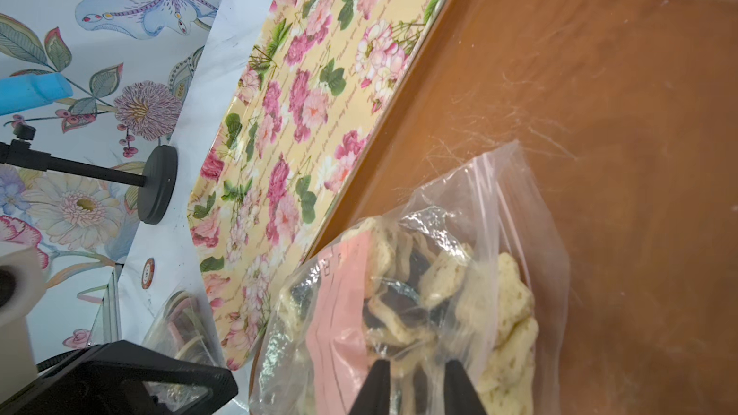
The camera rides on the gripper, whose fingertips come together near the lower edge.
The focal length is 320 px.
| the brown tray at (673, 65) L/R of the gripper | Right. |
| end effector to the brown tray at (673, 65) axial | 56 mm. |
